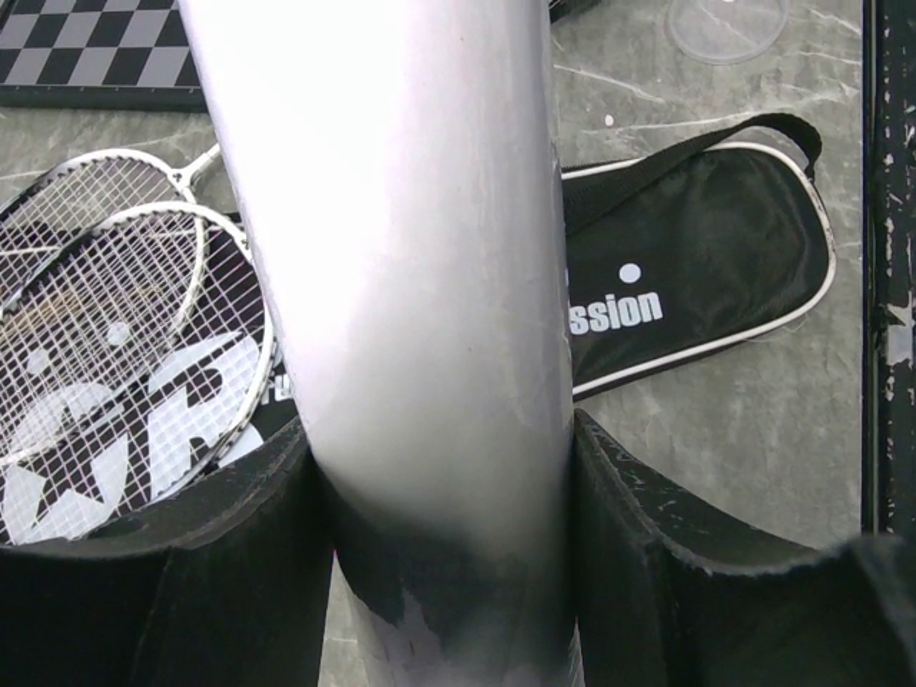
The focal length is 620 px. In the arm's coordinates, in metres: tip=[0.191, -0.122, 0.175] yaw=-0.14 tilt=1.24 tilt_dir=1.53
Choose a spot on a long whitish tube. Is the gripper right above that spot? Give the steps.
Long whitish tube: pixel (378, 99)
Spot straight below the gripper: (459, 419)
Gap right in the picture ~ 0.015 m (measured parallel to the ground, though from here the point appears left of the landing spot)
Gap up in the picture ~ 0.025 m
Picture right, in the arm's axes = (cos(yaw), sin(yaw)) = (cos(-0.14), sin(-0.14)) = (0.990, -0.140)
Picture up, in the arm's axes = (-sin(yaw), cos(yaw)) = (0.140, 0.990)
Move = gap right * picture right + gap up * picture up = 0.015 * (0.990, -0.140) + 0.025 * (0.140, 0.990) = (0.018, 0.023) m
New position = tip + move = (0.191, -0.122) + (0.018, 0.023) = (0.209, -0.099) m
Distance to move = sqrt(0.018**2 + 0.023**2) = 0.029 m
Lined up (within 0.02 m)? 0.029 >= 0.02, so no
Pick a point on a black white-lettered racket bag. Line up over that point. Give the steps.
Black white-lettered racket bag: pixel (699, 235)
Spot straight below the gripper: (459, 419)
Gap right in the picture ~ 0.072 m
Gap up in the picture ~ 0.125 m
Picture right, in the arm's axes = (cos(yaw), sin(yaw)) = (cos(-0.14), sin(-0.14)) = (0.990, -0.140)
Picture up, in the arm's axes = (-sin(yaw), cos(yaw)) = (0.140, 0.990)
Move = gap right * picture right + gap up * picture up = 0.072 * (0.990, -0.140) + 0.125 * (0.140, 0.990) = (0.089, 0.114) m
New position = tip + move = (0.191, -0.122) + (0.089, 0.114) = (0.280, -0.008) m
Distance to move = sqrt(0.089**2 + 0.114**2) = 0.145 m
Lined up to begin with (within 0.02 m)? 0.145 >= 0.02, so no
